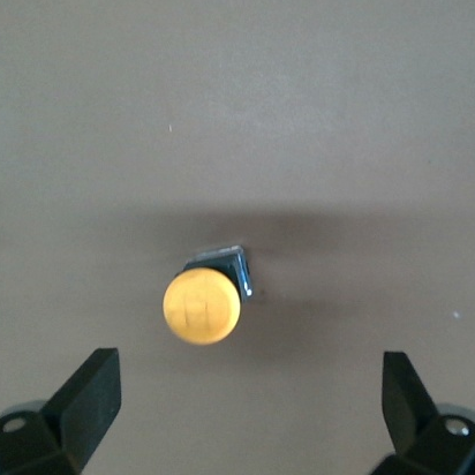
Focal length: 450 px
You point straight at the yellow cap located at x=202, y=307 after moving 30 mm to the left and 0 mm up.
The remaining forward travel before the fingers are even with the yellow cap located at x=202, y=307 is 57 mm.
